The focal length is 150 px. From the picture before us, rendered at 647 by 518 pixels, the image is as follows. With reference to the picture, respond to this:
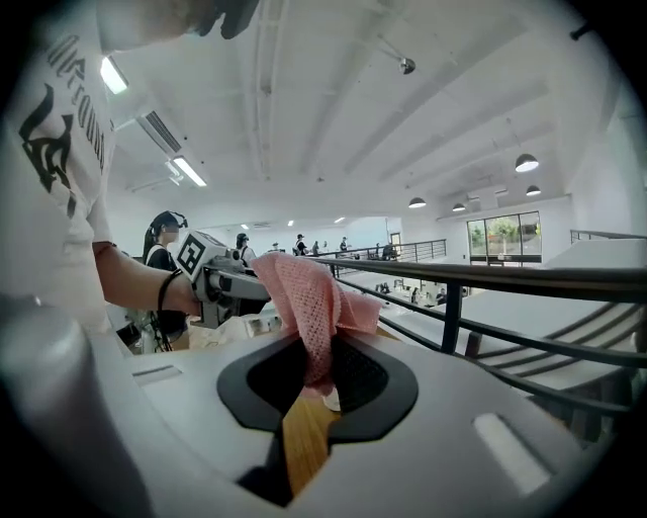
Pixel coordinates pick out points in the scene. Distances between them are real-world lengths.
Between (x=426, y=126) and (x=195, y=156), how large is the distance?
17.308 feet

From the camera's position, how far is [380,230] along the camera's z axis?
588.7cm

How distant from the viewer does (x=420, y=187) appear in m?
5.132

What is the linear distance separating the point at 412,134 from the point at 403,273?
13.243ft

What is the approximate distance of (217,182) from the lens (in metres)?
3.725

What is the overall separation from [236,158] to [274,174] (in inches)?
50.06

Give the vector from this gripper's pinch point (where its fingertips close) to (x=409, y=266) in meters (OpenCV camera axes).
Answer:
(0.463, 0.007, 0.642)

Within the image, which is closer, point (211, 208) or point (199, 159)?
point (199, 159)

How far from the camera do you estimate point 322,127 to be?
267.1 centimetres

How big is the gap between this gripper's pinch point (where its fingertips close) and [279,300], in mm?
32

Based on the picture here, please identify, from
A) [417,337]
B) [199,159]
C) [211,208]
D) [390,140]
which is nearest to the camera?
[417,337]

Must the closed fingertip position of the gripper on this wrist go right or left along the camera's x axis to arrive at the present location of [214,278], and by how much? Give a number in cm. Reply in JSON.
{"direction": "left", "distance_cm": 15.0}

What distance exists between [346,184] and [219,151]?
3.716 meters

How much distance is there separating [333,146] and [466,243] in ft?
21.883

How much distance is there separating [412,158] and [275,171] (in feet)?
13.315

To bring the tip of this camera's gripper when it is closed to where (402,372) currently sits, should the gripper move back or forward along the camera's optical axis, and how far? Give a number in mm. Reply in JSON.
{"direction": "back", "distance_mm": 53}

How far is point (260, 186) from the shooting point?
417.9 cm

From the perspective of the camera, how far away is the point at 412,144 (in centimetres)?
317.9

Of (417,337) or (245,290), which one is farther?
(417,337)

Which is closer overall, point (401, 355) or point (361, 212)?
point (401, 355)

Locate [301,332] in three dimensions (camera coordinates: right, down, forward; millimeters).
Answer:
(-15, 52, 95)

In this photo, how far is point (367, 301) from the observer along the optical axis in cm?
11.7

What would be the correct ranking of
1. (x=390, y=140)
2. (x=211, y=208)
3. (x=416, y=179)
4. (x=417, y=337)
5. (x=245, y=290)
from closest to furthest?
1. (x=245, y=290)
2. (x=417, y=337)
3. (x=390, y=140)
4. (x=211, y=208)
5. (x=416, y=179)

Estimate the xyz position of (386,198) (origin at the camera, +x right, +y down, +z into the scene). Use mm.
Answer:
(2285, -2064, 5170)

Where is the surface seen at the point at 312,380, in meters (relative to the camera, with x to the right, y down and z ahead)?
(-0.008, 0.092, 0.093)

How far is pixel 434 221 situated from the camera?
572.2 cm

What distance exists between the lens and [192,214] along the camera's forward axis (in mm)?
3716
